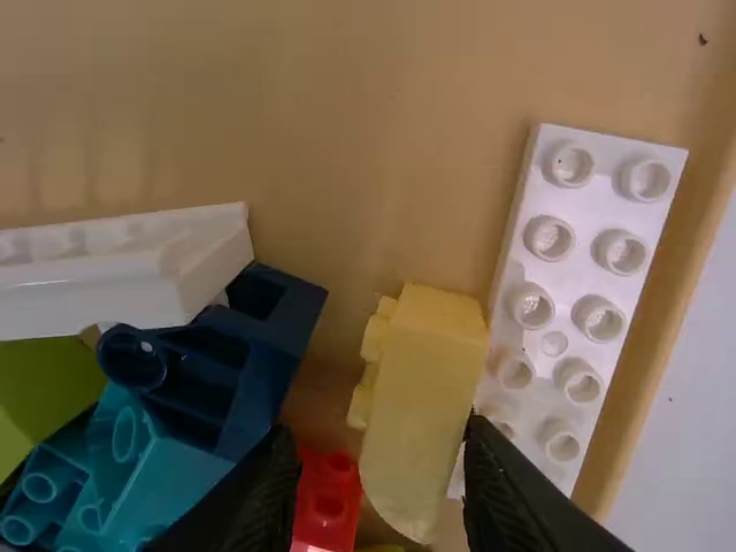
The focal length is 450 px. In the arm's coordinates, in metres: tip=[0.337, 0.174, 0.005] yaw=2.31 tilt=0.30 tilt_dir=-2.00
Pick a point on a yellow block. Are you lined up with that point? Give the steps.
Yellow block: pixel (428, 386)
Where the gripper would land: (380, 443)
Offset right in the image ≈ 0.010 m
Offset up in the image ≈ 0.014 m
Image right, in the arm's axes = (cos(yaw), sin(yaw)) = (cos(2.31), sin(2.31)) = (-0.674, 0.739)
Image up, in the arm's axes = (-sin(yaw), cos(yaw)) = (-0.739, -0.674)
Move = offset right × image right + offset up × image up = 0.010 × (-0.674, 0.739) + 0.014 × (-0.739, -0.674) = (-0.017, -0.002) m
Goal = tip + move = (0.337, 0.174) + (-0.017, -0.002) = (0.320, 0.172) m
Length of the move = √((-0.017)² + (-0.002)²) = 0.017 m
Lined up (within 0.02 m)? 0.017 < 0.02, so yes
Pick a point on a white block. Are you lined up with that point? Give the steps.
White block: pixel (579, 270)
Where the gripper would land: (380, 443)
Offset right in the image ≈ 0.044 m
Offset up in the image ≈ 0.034 m
Image right, in the arm's axes = (cos(yaw), sin(yaw)) = (cos(2.31), sin(2.31)) = (-0.674, 0.739)
Image up, in the arm's axes = (-sin(yaw), cos(yaw)) = (-0.739, -0.674)
Move = offset right × image right + offset up × image up = 0.044 × (-0.674, 0.739) + 0.034 × (-0.739, -0.674) = (-0.055, 0.010) m
Goal = tip + move = (0.337, 0.174) + (-0.055, 0.010) = (0.282, 0.184) m
Length of the move = √((-0.055)² + 0.010²) = 0.056 m
Lined up (within 0.02 m)? 0.056 ≥ 0.02, so no
